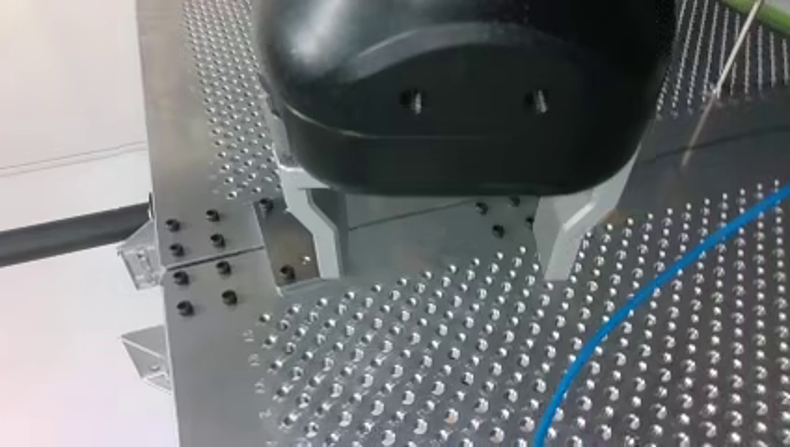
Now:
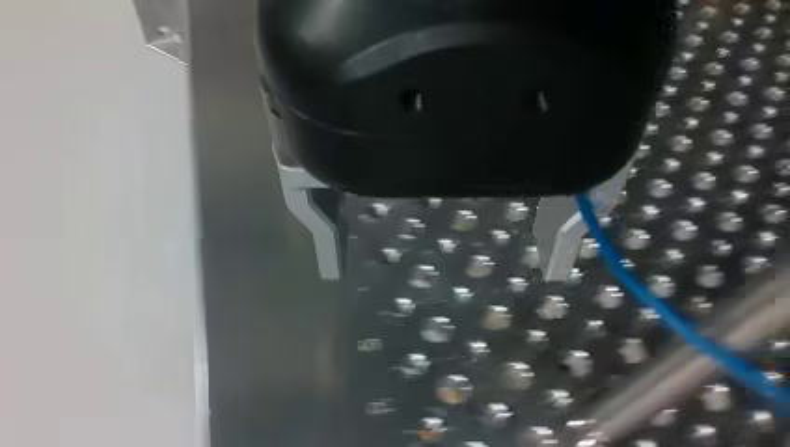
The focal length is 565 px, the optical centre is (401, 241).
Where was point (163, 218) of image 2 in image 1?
out of view
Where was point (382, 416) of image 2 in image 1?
out of view
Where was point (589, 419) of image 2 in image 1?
out of view
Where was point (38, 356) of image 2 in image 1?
out of view
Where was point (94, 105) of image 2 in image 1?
out of view
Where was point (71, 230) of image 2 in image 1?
out of view
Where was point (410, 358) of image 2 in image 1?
out of view
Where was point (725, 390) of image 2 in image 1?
out of view
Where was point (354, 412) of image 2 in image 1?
out of view
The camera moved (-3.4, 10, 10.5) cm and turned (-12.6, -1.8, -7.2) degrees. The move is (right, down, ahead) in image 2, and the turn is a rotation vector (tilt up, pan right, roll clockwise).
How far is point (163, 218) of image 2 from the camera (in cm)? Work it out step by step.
In image 1: out of view, so can't triangulate
Depth ≈ 26.2 cm
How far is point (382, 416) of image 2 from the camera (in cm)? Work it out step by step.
In image 1: out of view, so can't triangulate
Depth ≈ 16.7 cm
